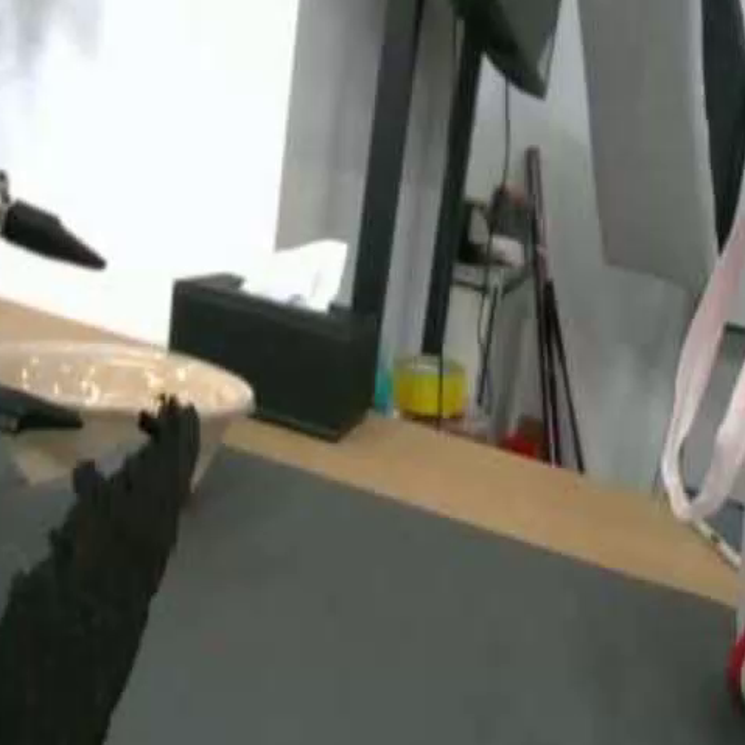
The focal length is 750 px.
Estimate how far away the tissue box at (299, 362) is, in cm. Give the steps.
Real size ≈ 21.7 cm
Opposite edges: (172, 326), (374, 384)
Size in the image = √((374 − 172)² + (384 − 326)²) = 210 px
Depth = focal length × real size ÷ size in the image = 750 × 21.7 ÷ 210 = 77.5 cm
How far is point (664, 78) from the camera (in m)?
1.660
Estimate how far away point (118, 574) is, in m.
0.100
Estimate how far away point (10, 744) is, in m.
0.077
